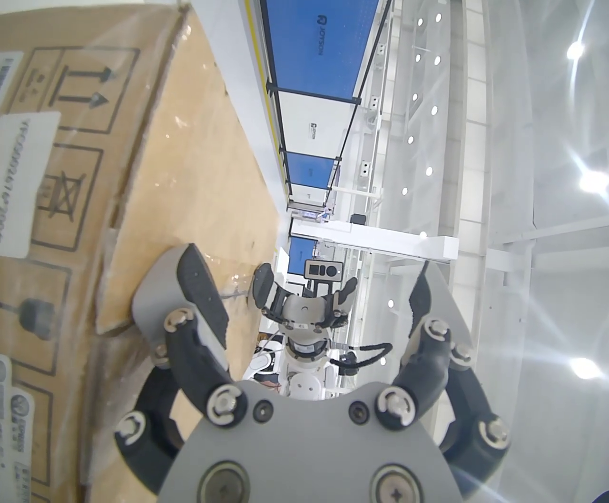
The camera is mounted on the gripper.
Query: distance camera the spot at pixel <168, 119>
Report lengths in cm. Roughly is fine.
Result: 8 centimetres
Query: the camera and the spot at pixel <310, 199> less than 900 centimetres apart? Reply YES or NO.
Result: YES
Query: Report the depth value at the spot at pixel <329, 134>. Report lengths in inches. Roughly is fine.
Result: 133 inches
